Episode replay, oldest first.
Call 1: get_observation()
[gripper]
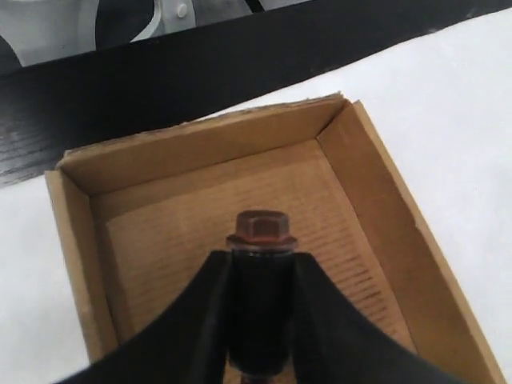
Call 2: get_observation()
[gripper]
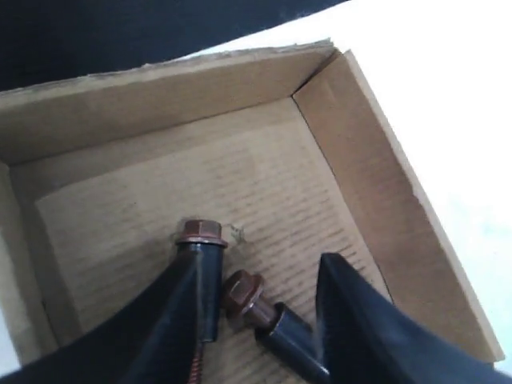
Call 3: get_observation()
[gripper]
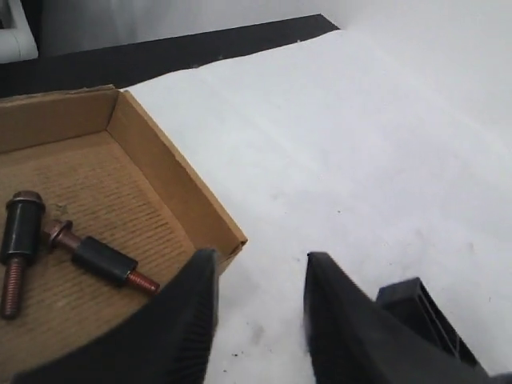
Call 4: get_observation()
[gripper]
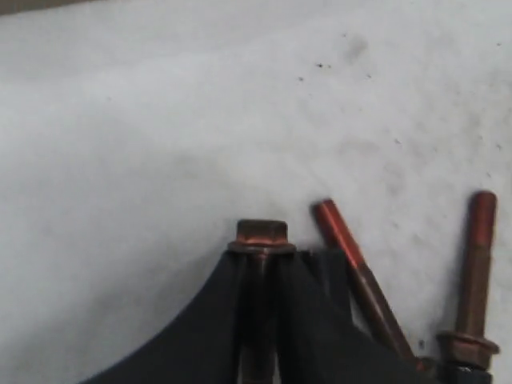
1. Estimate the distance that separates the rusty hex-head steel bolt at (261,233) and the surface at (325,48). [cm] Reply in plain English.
The surface at (325,48) lies at a distance from the rusty hex-head steel bolt at (261,233) of about 9.5 centimeters.
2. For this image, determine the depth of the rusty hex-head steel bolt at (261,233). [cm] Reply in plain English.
The rusty hex-head steel bolt at (261,233) lies at roughly 11.4 centimeters from the camera.
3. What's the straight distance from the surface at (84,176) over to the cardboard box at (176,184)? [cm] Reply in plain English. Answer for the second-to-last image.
From the surface at (84,176) to the cardboard box at (176,184) it is 6.5 centimeters.
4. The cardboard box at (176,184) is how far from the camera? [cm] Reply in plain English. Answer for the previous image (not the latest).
The camera sees the cardboard box at (176,184) at a depth of 27.9 centimeters.
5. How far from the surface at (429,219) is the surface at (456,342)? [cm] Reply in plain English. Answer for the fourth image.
The Euclidean distance from the surface at (456,342) to the surface at (429,219) measures 4.9 centimeters.
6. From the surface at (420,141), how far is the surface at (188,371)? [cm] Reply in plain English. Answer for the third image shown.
The vector from the surface at (420,141) to the surface at (188,371) has a length of 51.7 centimeters.
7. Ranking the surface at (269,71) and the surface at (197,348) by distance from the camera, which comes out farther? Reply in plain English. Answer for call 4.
When the surface at (269,71) and the surface at (197,348) are compared by camera distance, the farther is the surface at (269,71).
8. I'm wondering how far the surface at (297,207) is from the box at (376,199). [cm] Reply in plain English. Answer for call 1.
The direct distance between the box at (376,199) and the surface at (297,207) works out to 4.3 centimeters.
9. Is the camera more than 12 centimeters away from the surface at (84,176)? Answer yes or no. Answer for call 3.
yes
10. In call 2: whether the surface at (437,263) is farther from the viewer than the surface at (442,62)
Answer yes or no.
no
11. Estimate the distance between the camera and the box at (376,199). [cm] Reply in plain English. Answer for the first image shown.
The camera's distance to the box at (376,199) comes out to 21.3 centimeters.
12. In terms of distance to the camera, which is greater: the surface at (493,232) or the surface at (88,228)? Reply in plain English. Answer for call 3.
For the surface at (493,232) versus the surface at (88,228), the deeper object is the surface at (493,232).
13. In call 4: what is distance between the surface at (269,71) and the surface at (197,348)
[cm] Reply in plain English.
As the crow flies, the surface at (269,71) to the surface at (197,348) is 11.5 centimeters.
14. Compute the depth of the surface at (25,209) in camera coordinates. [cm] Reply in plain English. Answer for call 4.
The depth of the surface at (25,209) is 11.5 centimeters.
